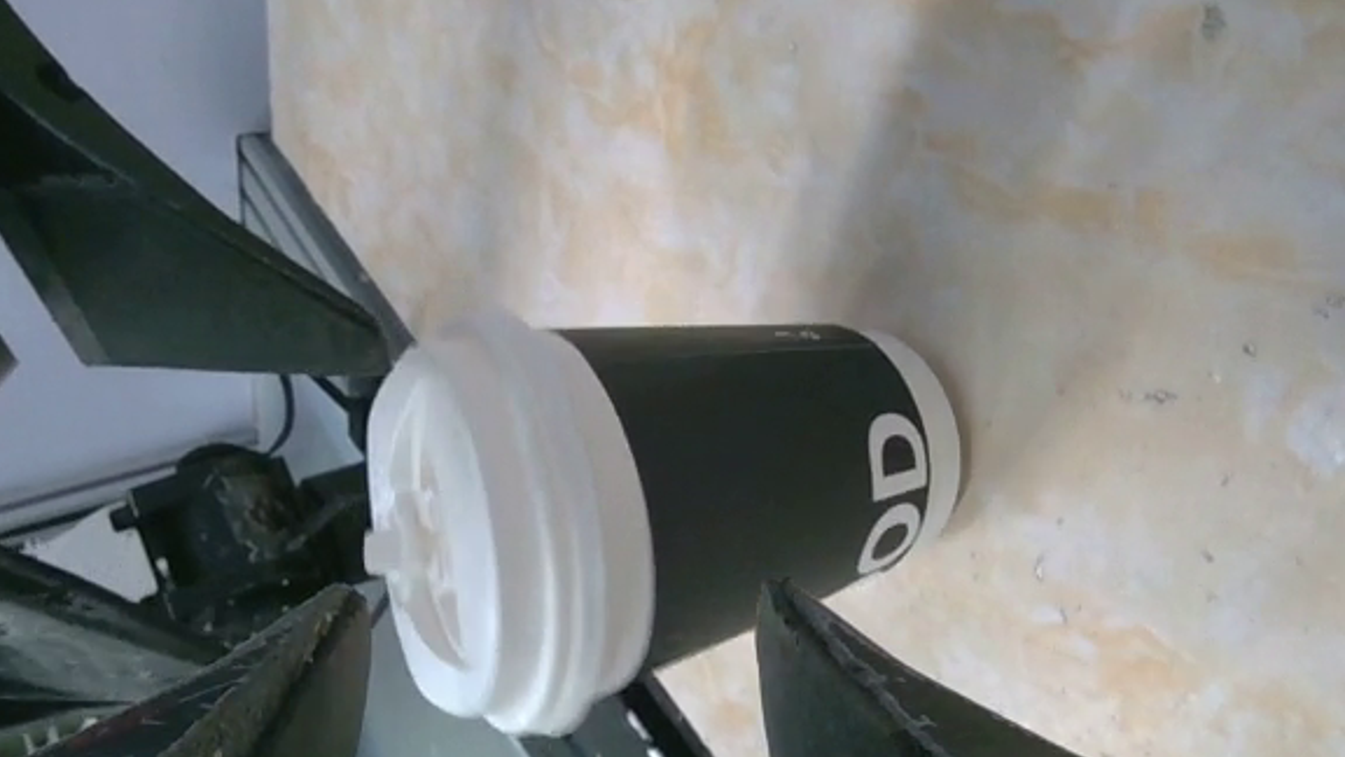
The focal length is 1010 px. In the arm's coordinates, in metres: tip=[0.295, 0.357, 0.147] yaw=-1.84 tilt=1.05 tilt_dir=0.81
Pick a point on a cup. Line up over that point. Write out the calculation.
Cup: at (626, 470)
Where the gripper would land: (1083, 411)
Gap right in the picture ≈ -0.025 m
Gap up in the picture ≈ 0.003 m
Picture right, in the arm's axes = (cos(yaw), sin(yaw)) = (cos(-1.84), sin(-1.84)) = (-0.266, -0.964)
Picture up, in the arm's axes = (-sin(yaw), cos(yaw)) = (0.964, -0.266)
Move = gap right × picture right + gap up × picture up = -0.025 × (-0.266, -0.964) + 0.003 × (0.964, -0.266) = (0.010, 0.023) m
Goal = tip + move = (0.295, 0.357) + (0.010, 0.023) = (0.305, 0.380) m
Distance to move = √(0.010² + 0.023²) = 0.025 m
Already lined up (within 0.02 m)? 0.025 ≥ 0.02, so no
